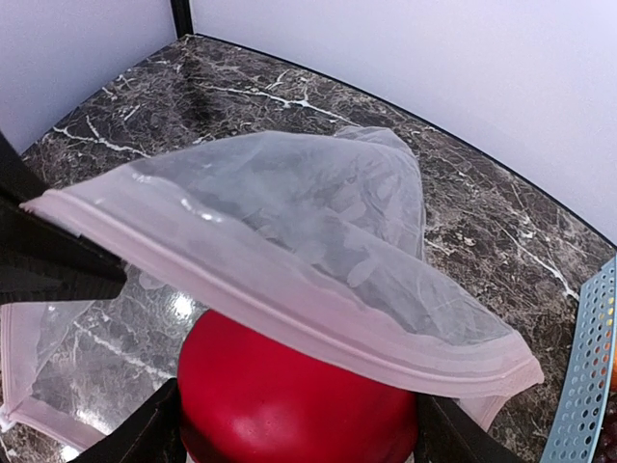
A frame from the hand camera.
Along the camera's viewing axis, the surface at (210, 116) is 17.9 in out.
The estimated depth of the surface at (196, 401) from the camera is 3.0 in.
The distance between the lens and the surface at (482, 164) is 17.2 in.
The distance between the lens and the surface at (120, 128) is 17.3 in.
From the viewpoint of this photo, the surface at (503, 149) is 17.6 in away.
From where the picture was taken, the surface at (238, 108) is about 18.3 in away.
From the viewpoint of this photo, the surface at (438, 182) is 16.2 in away.
